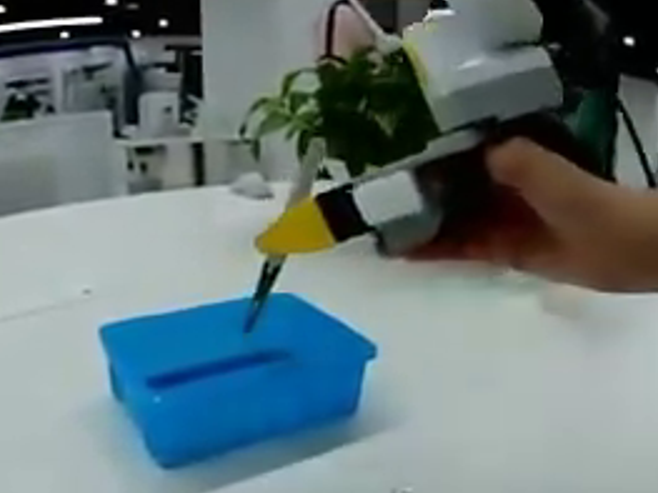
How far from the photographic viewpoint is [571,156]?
0.847 feet

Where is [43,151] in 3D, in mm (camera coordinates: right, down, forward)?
(-801, -322, 1391)

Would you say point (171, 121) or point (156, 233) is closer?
point (156, 233)

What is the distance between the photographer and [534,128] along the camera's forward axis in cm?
25.5

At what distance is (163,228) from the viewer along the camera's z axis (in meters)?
0.841

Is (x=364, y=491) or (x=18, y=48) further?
(x=18, y=48)

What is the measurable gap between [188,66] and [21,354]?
4.811 m

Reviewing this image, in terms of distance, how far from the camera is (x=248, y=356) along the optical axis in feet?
1.410

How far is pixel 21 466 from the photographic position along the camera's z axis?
0.883 feet

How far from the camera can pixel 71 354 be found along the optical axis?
417 millimetres

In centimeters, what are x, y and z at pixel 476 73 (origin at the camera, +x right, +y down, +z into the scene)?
(7.5, -8.6, 24.4)

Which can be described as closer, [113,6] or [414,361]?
[414,361]

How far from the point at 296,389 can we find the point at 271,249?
10.1 centimetres

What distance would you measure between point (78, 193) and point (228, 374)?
1.235m

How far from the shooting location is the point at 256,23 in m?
2.751

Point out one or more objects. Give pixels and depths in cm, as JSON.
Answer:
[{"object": "potted plant", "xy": [356, 101], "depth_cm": 73.0}]

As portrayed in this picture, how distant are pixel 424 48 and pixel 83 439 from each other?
1.046ft

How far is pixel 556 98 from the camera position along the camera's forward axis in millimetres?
245
